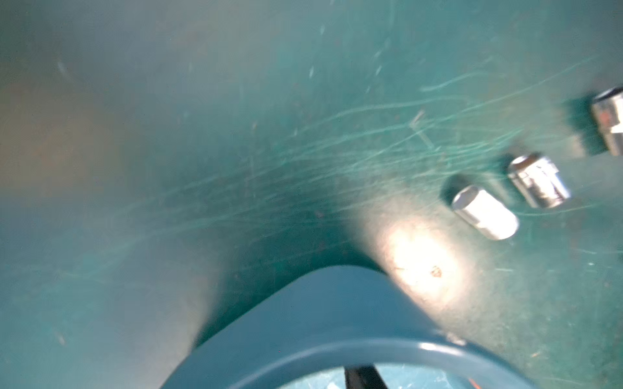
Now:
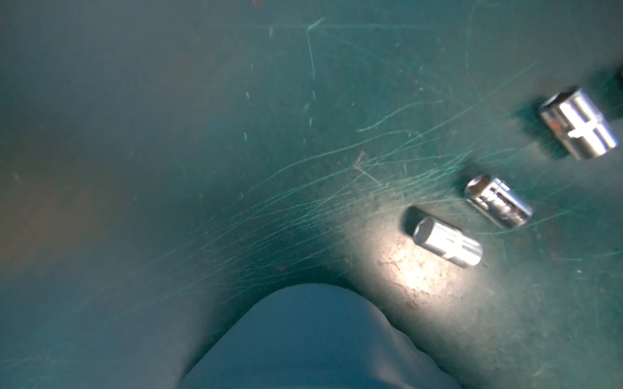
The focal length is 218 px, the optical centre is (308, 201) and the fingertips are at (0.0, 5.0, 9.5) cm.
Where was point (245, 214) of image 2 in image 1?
[295, 153]
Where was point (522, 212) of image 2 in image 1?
[560, 194]
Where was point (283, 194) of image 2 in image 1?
[336, 140]
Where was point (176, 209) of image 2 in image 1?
[226, 135]
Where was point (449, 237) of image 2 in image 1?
[488, 207]
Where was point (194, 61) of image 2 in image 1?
out of view
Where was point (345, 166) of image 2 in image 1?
[402, 122]
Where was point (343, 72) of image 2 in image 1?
[419, 27]
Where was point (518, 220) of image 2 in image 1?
[555, 200]
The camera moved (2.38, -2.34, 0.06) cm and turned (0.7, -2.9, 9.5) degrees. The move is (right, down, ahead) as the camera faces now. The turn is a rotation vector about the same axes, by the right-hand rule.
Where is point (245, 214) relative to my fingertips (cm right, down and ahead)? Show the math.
Same point in image 1: (295, 153)
Lens distortion: small
With the camera's turn undone = (295, 153) rotated by (-0.7, 2.9, -9.5) degrees = (299, 158)
Disparity in y = 158 - 214 = -56 px
Pixels from centre = 158 - 201 = -43 px
Depth = (focal length × move down - pixels from centre × move ahead) / disparity = (218 × (-2.34) - (-43) × 0.06) / (-56) = (-510.12 - (-2.58)) / (-56) = -507.54 / (-56) = 9.1 cm
Right of the camera = (x - centre x) × depth / focal length = (245 - 308) × 9.1 / 218 = -2.6 cm
Down from the camera = (y - centre y) × depth / focal length = (214 - 201) × 9.1 / 218 = 0.5 cm
From the fingertips = (right, down, depth) - fingertips = (-2.6, 0.5, 9.1) - (0.0, 5.0, 9.5) = (-2.6, -4.5, -0.4) cm
Between the fingers? no
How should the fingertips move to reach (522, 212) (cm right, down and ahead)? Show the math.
Same point in image 1: (560, 194)
Lens distortion: small
With the camera's turn undone = (560, 194) rotated by (-0.7, 2.9, -9.5) degrees = (582, 151)
Disparity in y = 151 - 212 = -61 px
Pixels from centre = 151 - 201 = -50 px
Depth = (focal length × move down - pixels from centre × move ahead) / disparity = (218 × (-2.34) - (-50) × 0.06) / (-61) = (-510.12 - (-3)) / (-61) = -507.12 / (-61) = 8.3 cm
Right of the camera = (x - centre x) × depth / focal length = (522 - 308) × 8.3 / 218 = 8.1 cm
Down from the camera = (y - centre y) × depth / focal length = (212 - 201) × 8.3 / 218 = 0.4 cm
From the fingertips = (right, down, depth) - fingertips = (8.1, 0.4, 8.3) - (0.0, 5.0, 9.5) = (8.1, -4.6, -1.2) cm
Between the fingers? no
